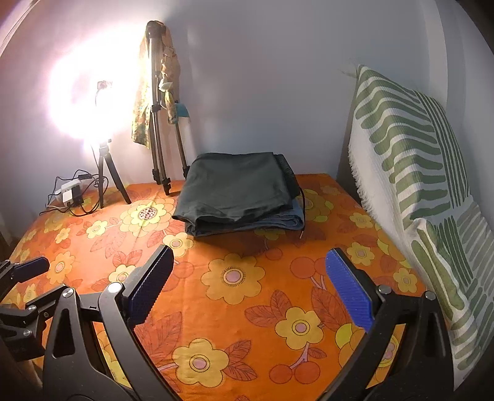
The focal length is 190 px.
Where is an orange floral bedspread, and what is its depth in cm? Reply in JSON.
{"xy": [247, 308], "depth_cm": 24.9}
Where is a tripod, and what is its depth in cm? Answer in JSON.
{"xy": [160, 154], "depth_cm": 47.2}
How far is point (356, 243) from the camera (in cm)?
36.2
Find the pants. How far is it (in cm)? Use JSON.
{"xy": [240, 191], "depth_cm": 40.5}
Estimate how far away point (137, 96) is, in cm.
41.5
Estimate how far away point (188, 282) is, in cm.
28.7
